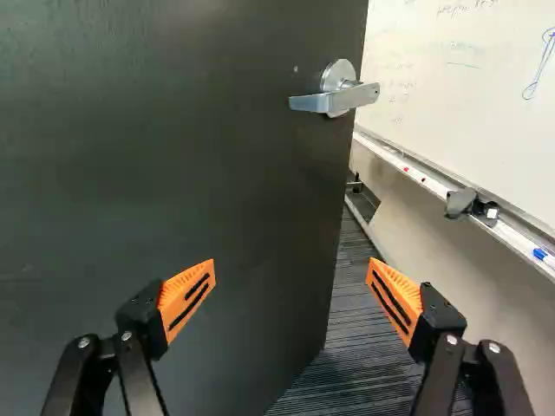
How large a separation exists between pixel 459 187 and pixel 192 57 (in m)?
0.821

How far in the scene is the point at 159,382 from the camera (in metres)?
0.339

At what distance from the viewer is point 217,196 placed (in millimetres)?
283

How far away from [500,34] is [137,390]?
3.038 feet

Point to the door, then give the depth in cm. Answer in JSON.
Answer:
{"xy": [174, 165], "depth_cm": 23.2}

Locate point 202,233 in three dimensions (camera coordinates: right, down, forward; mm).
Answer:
(-114, 24, 290)

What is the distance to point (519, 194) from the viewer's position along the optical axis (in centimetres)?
51.8

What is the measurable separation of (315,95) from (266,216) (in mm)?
197

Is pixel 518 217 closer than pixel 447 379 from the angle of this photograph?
No

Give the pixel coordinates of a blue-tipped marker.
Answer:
[541, 254]

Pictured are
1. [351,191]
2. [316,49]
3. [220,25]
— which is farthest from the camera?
[351,191]

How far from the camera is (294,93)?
0.303 meters

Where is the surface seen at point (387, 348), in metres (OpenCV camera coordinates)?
(0.458, 0.589, 0.913)

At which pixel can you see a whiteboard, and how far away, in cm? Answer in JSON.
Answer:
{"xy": [452, 86], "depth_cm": 67.5}

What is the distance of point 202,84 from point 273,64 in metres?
0.102

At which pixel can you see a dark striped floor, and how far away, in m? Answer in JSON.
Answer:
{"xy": [348, 338], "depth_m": 0.960}

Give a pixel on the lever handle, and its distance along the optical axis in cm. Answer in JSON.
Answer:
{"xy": [316, 102], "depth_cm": 28.1}

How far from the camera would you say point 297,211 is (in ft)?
1.364

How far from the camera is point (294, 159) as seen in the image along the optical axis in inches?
14.00

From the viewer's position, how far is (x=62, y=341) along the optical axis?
0.715 feet

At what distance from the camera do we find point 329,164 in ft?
1.406

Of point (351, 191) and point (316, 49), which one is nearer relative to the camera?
point (316, 49)
